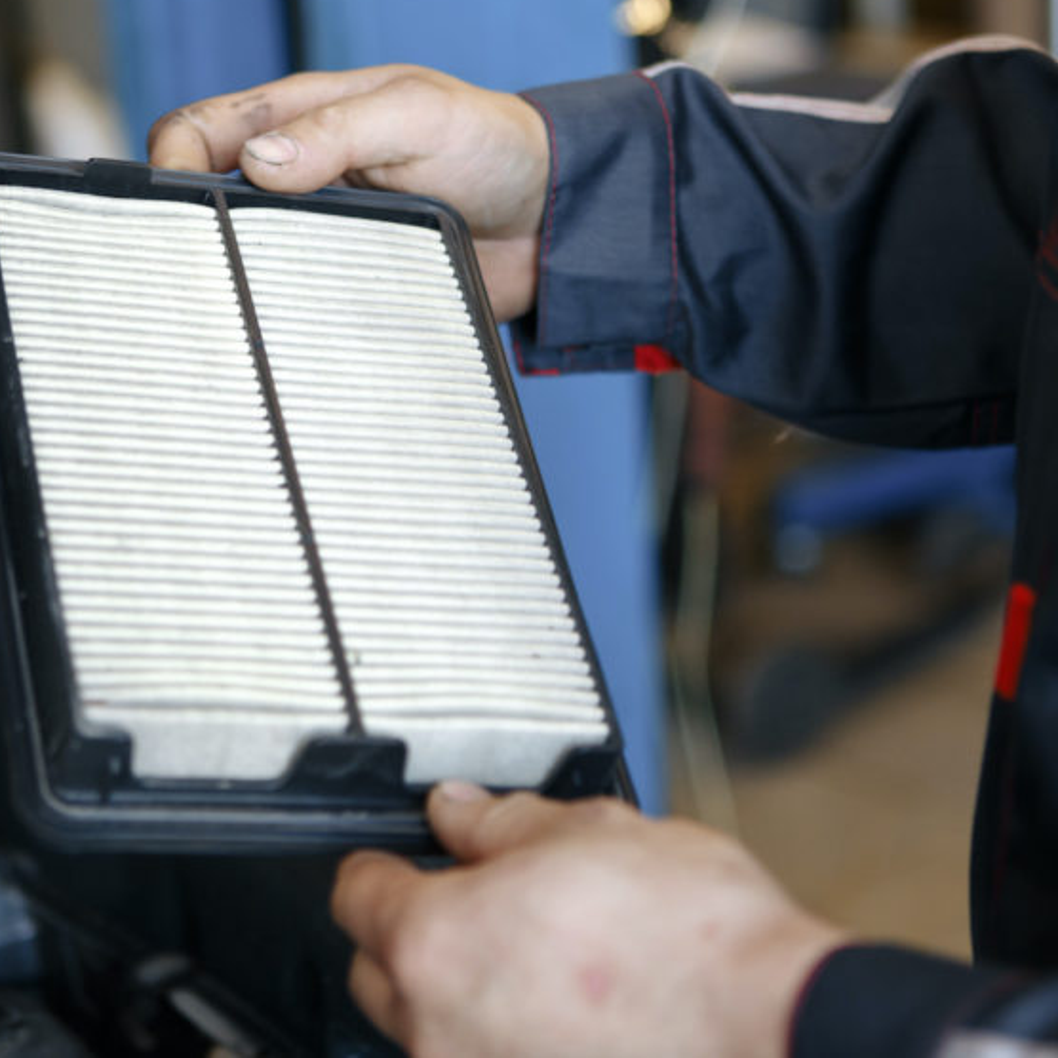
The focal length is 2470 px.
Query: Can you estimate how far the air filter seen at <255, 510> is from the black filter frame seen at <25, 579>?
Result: Roughly 8.3 centimetres in a straight line.
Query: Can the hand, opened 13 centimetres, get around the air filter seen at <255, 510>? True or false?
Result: false
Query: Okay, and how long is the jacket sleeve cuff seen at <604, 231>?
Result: That's around 12.7 centimetres.
